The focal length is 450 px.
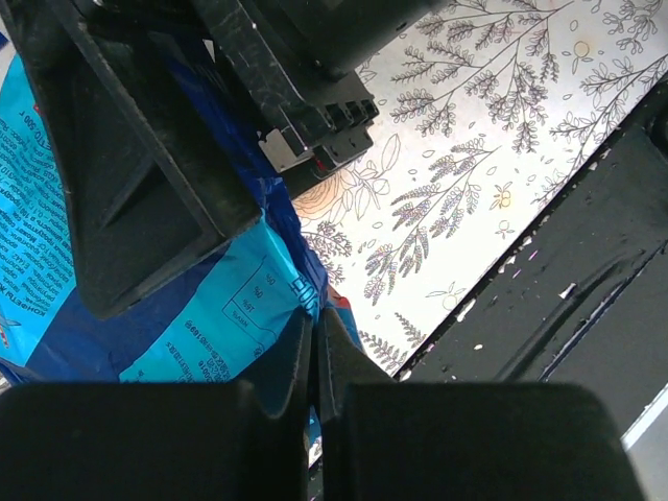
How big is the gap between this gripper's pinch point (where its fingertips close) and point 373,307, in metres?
0.096

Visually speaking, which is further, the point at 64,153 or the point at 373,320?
the point at 373,320

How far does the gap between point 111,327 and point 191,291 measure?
0.143ft

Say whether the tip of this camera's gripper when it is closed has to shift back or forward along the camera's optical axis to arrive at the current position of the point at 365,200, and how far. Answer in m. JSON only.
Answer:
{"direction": "forward", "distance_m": 0.091}

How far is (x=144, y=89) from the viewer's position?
0.312ft

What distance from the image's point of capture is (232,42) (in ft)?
0.340

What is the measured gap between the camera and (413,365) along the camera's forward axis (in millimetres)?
244

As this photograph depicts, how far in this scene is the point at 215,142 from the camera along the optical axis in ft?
0.346

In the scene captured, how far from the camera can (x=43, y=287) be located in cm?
17.1

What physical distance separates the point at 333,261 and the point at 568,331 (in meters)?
0.138

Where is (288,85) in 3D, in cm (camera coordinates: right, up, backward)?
(-1.1, 3.9, -10.5)

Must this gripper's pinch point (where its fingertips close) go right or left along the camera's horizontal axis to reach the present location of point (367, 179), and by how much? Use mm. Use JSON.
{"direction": "right", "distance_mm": 23}

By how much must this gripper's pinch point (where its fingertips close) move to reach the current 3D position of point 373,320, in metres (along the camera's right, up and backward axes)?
(0.026, -0.017, -0.092)

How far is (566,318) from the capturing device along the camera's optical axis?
0.252 metres

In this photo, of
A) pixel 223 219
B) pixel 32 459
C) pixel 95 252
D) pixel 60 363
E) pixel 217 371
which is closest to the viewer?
pixel 32 459

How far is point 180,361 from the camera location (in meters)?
0.155

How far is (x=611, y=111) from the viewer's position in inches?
10.01

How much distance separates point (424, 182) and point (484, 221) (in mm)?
40

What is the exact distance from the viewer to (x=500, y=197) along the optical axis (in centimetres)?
24.8

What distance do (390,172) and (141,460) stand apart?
0.223m

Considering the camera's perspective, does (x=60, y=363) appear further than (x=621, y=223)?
No

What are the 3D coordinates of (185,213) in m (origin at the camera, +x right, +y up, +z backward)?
(-0.037, 0.009, -0.110)

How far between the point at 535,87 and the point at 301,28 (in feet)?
0.607

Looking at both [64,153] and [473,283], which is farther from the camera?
[473,283]

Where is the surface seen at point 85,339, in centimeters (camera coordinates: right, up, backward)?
(-9.7, -3.5, -17.1)

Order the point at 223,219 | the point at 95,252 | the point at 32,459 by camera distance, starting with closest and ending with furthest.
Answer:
the point at 32,459 < the point at 223,219 < the point at 95,252

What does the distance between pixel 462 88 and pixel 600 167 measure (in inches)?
3.54
